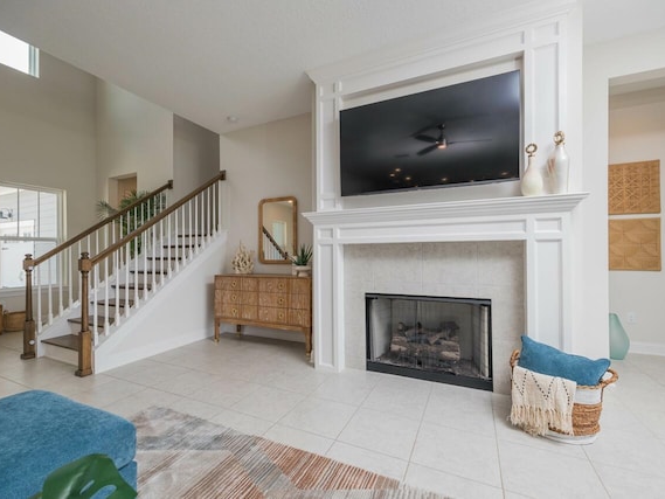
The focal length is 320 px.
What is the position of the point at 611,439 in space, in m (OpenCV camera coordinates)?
(1.62, 1.11, 1.91)

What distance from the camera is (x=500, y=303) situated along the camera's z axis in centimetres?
253

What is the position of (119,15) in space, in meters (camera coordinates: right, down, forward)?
(-1.58, -1.73, 2.33)

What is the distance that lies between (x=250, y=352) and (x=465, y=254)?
2.52 m

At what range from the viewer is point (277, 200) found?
4.27 metres

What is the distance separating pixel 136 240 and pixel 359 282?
3.55 metres

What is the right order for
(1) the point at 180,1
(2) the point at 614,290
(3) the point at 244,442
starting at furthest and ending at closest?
1. (2) the point at 614,290
2. (1) the point at 180,1
3. (3) the point at 244,442

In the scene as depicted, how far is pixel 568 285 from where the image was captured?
7.33 ft

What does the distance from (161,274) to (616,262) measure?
16.5ft

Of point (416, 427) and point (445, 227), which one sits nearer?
point (416, 427)

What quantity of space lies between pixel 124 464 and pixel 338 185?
98.2 inches

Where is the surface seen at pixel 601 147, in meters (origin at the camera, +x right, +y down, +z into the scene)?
(2.25, -0.85, 2.76)

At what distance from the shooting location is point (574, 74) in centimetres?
233

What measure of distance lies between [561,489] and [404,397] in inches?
42.1

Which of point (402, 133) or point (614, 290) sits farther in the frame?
point (614, 290)

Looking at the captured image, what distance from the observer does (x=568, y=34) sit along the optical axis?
2.33 metres

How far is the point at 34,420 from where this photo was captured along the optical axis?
1239 millimetres

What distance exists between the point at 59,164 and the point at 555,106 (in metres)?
7.49

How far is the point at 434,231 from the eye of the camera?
259 cm

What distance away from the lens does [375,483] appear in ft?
5.04

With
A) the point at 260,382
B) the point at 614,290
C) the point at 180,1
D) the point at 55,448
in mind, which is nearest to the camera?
the point at 55,448

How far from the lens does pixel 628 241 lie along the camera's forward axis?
3449 mm

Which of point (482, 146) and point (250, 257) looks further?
point (250, 257)
